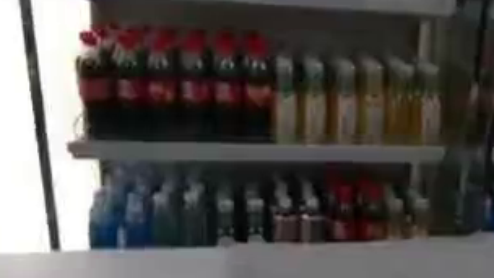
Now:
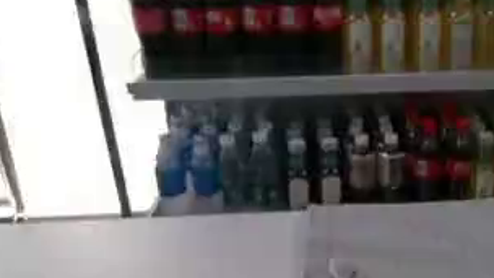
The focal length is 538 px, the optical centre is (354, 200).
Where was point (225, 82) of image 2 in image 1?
[161, 145]
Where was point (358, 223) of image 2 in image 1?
[273, 257]
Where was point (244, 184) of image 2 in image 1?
[175, 239]
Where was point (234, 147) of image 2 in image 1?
[167, 205]
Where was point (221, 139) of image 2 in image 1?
[155, 197]
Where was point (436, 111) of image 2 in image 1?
[352, 181]
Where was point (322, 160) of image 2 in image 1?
[249, 219]
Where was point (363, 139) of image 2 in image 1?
[286, 201]
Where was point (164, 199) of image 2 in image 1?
[95, 252]
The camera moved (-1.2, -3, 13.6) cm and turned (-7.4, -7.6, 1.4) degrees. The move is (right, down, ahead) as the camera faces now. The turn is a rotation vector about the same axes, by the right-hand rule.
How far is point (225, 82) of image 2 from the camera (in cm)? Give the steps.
In image 1: (161, 145)
Lens distortion: small
With the camera's turn undone = (161, 145) rotated by (7.4, 7.6, -1.4) degrees = (233, 81)
Disparity in x = 233 - 225 = 8 px, too small to triangulate
Estimated depth ≈ 113.5 cm
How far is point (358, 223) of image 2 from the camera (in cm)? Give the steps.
In image 1: (273, 257)
Lens distortion: small
With the camera's turn undone = (273, 257) rotated by (7.4, 7.6, -1.4) degrees = (346, 188)
Disparity in y = 188 - 223 = -35 px
Pixels from centre = 188 - 200 = -12 px
Depth = (focal length * move down - pixels from centre * move ahead) / disparity = (538 * (-3) - (-12) * 13.6) / (-35) = (-1614 - (-163.2)) / (-35) = -1450.8 / (-35) = 41.5 cm
